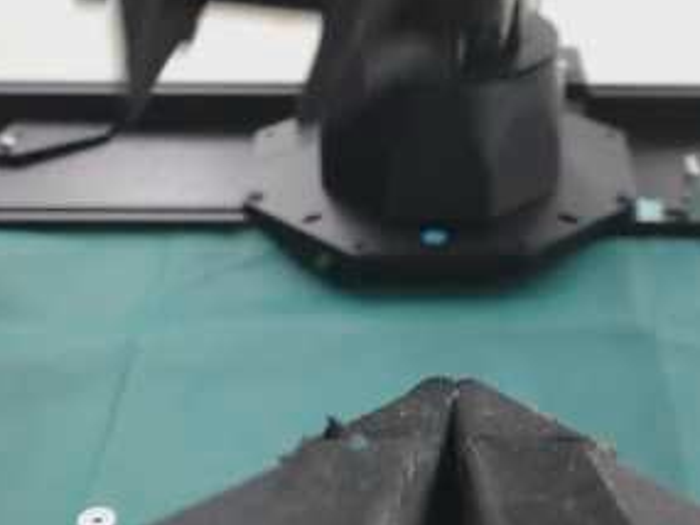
[request] How far is the spot at x=568, y=150 away from the spot at x=448, y=285? (Unit: metres)
[reply] The Euclidean distance from the spot at x=568, y=150 to the spot at x=448, y=285 measures 0.120m.
[request] What distance is there between the spot at x=175, y=479 and the spot at x=6, y=91? (Unit: metres)
[reply] The spot at x=175, y=479 and the spot at x=6, y=91 sit about 0.339m from each other.
[request] How far is the spot at x=175, y=479 from me, looking through this camera? (Unit: metres)
[reply] The depth at the spot at x=175, y=479 is 0.548m.
[request] Depth-wise, the spot at x=219, y=322 or the spot at x=173, y=172: which comes first?
[reply] Checking the spot at x=219, y=322 against the spot at x=173, y=172, the one with less depth is the spot at x=219, y=322.
[request] what depth is the spot at x=568, y=150 at
(Unit: metres)
[reply] The camera sees the spot at x=568, y=150 at a depth of 0.747m.
[request] Along the viewing direction, how far away is the spot at x=6, y=91? (Unit: metres)
[reply] In this image, the depth of the spot at x=6, y=91 is roughly 0.822m.
[request] What's the spatial distance between the spot at x=219, y=322 and the spot at x=173, y=172? (Unit: metres)
[reply] The segment joining the spot at x=219, y=322 and the spot at x=173, y=172 has a length of 0.138m.
[request] Is the spot at x=448, y=285 less than 1m away from where the picture was taken? Return a boolean.
[reply] true
